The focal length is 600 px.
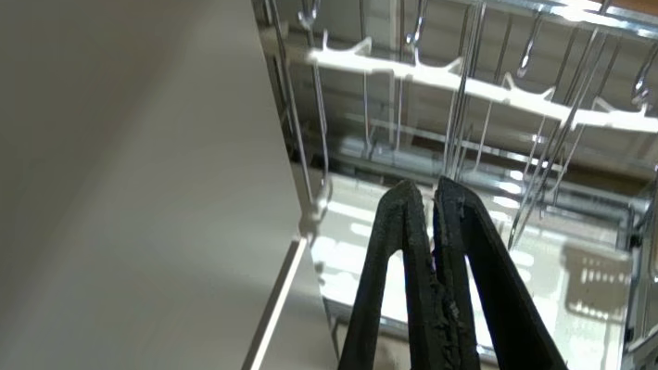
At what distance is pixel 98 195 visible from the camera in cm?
20.2

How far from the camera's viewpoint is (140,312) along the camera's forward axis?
0.788ft

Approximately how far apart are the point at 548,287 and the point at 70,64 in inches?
24.25

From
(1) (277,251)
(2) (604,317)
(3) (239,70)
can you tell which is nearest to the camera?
(3) (239,70)

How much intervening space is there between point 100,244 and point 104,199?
0.015 meters

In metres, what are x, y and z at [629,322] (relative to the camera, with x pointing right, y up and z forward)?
(0.330, -0.151, 0.631)

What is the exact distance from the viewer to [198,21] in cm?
24.4

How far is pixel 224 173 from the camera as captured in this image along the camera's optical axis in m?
0.294

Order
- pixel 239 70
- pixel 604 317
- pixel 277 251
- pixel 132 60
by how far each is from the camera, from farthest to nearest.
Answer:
pixel 604 317 → pixel 277 251 → pixel 239 70 → pixel 132 60

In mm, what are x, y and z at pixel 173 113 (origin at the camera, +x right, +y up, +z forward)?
(-59, 27, 238)

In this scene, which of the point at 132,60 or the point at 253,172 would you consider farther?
the point at 253,172

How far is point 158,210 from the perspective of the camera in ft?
0.787

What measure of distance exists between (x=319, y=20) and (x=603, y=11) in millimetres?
201

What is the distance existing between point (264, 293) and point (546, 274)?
426 mm

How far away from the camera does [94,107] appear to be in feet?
0.633

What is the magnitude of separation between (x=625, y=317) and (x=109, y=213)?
23.86 inches

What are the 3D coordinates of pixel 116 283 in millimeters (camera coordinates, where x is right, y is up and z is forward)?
(-76, -36, 220)

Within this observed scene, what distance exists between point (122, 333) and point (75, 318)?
3.1 centimetres

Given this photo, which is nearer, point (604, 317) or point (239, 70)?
point (239, 70)

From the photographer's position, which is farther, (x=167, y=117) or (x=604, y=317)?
(x=604, y=317)

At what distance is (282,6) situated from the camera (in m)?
0.461

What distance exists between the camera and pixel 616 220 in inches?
27.48

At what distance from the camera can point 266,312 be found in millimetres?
392
